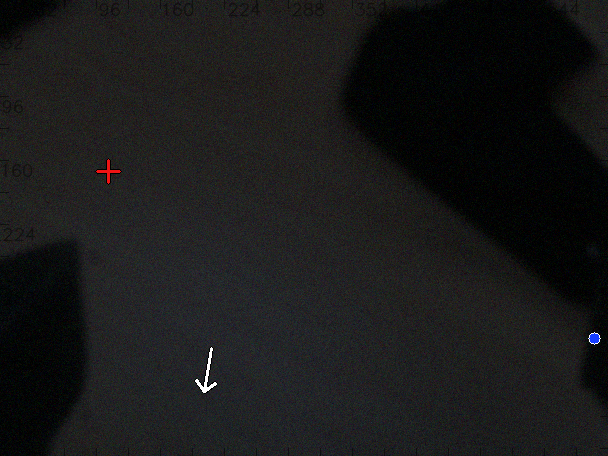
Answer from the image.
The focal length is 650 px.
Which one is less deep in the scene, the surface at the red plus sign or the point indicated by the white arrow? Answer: point indicated by the white arrow
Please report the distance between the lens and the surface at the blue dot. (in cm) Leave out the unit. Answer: 9.4
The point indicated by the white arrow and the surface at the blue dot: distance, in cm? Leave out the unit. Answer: 10.4
